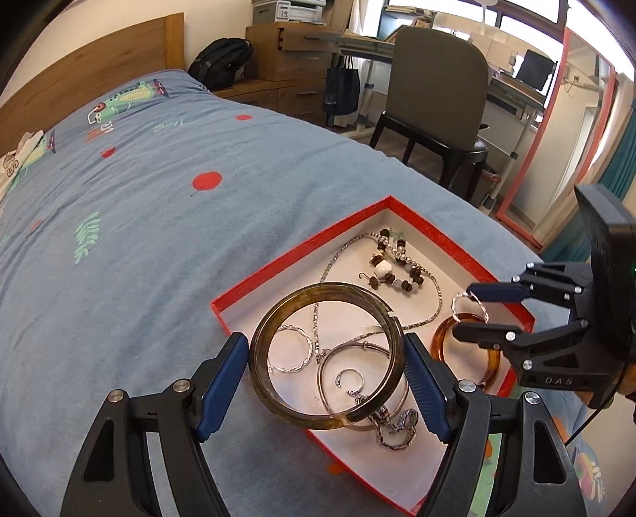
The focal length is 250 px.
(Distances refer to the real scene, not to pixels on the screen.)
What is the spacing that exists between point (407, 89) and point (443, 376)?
1.023 meters

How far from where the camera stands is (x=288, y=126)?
0.488 meters

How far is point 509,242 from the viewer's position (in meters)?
0.296

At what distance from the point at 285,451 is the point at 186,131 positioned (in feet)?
1.948

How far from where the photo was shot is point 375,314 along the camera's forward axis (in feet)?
0.396

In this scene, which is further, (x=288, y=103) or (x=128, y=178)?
(x=288, y=103)

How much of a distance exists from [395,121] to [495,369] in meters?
0.979

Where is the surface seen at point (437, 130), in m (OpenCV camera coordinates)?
(0.451, -0.494, 0.773)

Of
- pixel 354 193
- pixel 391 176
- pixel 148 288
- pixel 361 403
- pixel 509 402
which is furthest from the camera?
pixel 391 176

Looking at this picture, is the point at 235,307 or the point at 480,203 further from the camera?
the point at 480,203

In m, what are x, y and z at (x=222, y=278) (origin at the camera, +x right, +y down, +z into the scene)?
(-0.087, 0.018, 0.212)

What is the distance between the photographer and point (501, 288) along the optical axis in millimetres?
166

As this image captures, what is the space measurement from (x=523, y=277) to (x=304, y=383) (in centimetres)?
20.2

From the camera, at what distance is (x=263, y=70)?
1.218 metres

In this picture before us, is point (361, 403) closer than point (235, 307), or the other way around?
point (361, 403)

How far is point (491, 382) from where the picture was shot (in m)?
0.154

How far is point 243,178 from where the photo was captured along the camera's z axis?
12.66 inches

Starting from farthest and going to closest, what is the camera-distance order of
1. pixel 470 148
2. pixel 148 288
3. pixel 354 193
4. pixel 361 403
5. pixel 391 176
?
pixel 470 148 → pixel 391 176 → pixel 354 193 → pixel 148 288 → pixel 361 403

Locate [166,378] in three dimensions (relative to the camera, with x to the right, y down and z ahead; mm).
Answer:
(-116, 89, 146)

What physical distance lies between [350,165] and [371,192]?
7.5 cm

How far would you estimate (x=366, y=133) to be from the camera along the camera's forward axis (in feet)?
5.498

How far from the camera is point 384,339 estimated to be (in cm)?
19.0

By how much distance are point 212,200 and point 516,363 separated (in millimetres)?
341
